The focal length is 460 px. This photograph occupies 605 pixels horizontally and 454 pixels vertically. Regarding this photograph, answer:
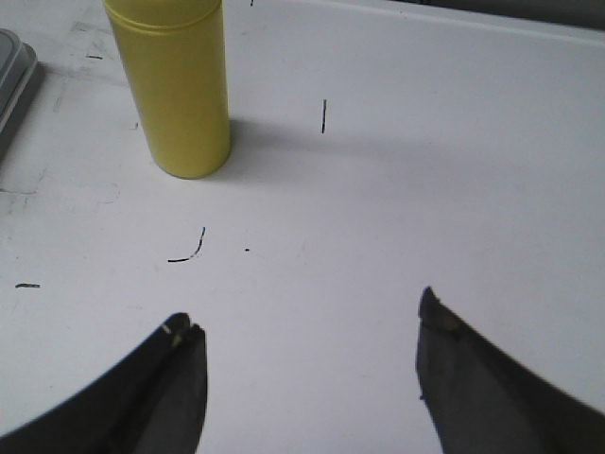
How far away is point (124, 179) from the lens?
1.181ft

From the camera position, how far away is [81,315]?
12.13 inches

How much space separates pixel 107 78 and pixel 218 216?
16.6cm

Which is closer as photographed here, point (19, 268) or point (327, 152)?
point (19, 268)

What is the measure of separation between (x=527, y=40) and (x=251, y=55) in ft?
0.94

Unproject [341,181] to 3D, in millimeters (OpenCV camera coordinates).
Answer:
(34, -28, 380)

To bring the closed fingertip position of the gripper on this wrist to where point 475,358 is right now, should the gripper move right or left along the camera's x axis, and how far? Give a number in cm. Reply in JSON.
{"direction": "right", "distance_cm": 2.9}

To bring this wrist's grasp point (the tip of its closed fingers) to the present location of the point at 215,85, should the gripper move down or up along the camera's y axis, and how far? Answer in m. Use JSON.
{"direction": "up", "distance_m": 0.115}

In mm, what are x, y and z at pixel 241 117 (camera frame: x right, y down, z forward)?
(-50, -84, 400)

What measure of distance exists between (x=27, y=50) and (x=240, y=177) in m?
0.20

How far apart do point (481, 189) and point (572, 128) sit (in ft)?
0.41

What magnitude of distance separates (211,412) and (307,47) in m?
0.33

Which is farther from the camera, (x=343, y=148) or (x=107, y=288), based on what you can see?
(x=343, y=148)

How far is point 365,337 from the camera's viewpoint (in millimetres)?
320

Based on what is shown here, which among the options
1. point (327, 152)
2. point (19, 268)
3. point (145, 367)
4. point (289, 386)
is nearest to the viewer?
point (145, 367)

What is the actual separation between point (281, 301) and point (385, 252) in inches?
3.47

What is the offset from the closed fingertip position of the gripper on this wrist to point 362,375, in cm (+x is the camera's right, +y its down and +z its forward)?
(3.8, 7.3, 19.0)

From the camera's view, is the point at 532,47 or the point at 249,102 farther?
the point at 532,47

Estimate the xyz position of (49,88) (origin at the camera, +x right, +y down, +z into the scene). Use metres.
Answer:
(-0.209, -0.107, 0.393)

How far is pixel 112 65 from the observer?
1.354 ft

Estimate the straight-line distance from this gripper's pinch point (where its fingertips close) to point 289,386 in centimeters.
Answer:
19.8

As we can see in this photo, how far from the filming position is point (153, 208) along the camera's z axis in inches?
13.81

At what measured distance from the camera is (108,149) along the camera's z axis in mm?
371

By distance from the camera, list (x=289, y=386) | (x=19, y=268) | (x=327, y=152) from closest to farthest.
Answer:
(x=289, y=386) → (x=19, y=268) → (x=327, y=152)

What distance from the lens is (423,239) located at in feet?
1.18

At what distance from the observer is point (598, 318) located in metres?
0.34

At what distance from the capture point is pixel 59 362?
0.29 meters
